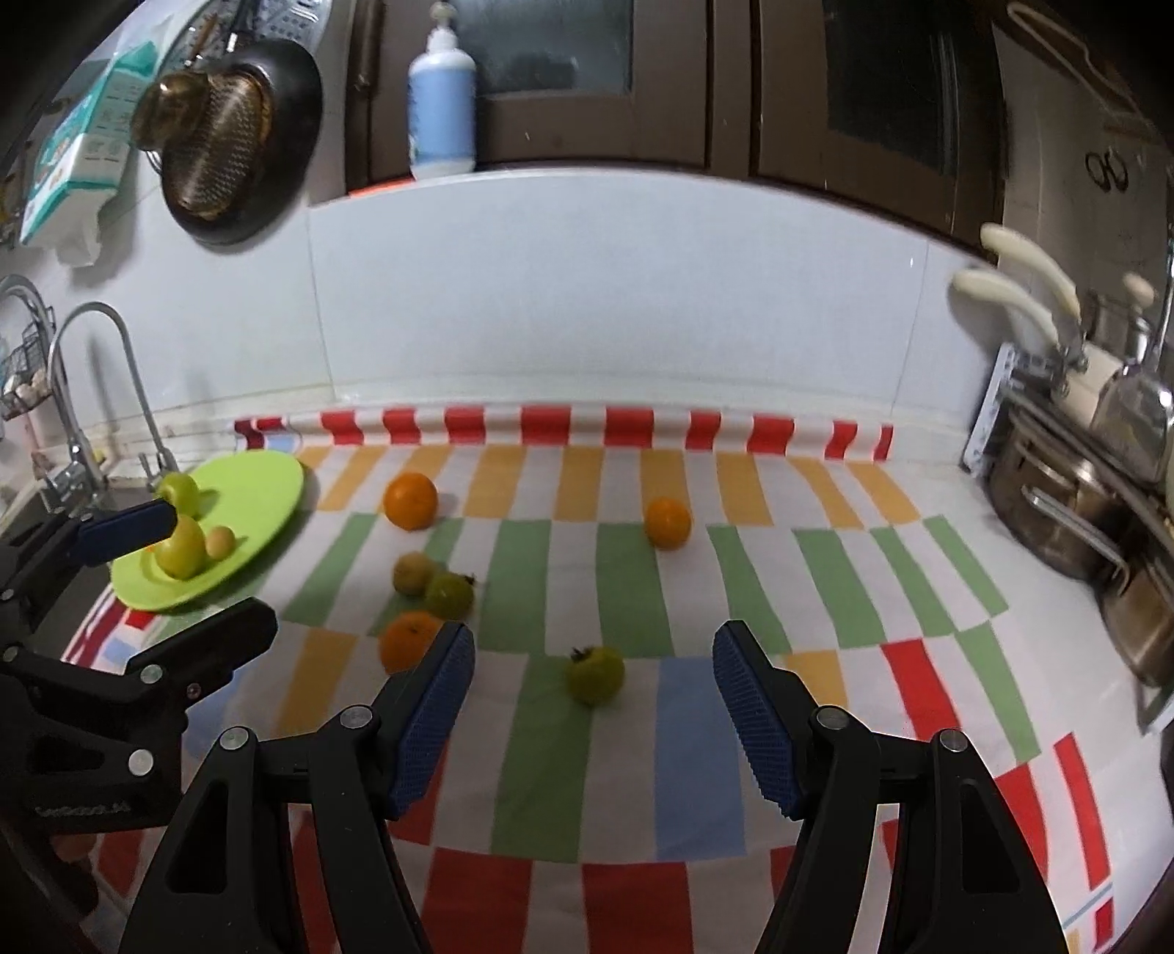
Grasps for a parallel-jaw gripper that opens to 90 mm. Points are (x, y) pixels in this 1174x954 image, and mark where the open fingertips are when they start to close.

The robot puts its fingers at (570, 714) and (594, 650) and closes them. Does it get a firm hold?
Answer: Yes

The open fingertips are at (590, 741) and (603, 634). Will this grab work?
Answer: Yes

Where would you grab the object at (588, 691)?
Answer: [[547, 682], [643, 686]]

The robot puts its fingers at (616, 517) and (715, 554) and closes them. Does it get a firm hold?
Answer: Yes

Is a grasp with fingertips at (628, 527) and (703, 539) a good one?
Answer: Yes

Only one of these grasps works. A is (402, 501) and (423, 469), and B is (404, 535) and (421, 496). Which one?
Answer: B

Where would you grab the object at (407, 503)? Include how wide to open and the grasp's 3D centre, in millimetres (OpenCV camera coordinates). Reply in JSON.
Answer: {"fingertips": [[363, 517], [467, 509]], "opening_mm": 82, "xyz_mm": [-132, 6, 314]}

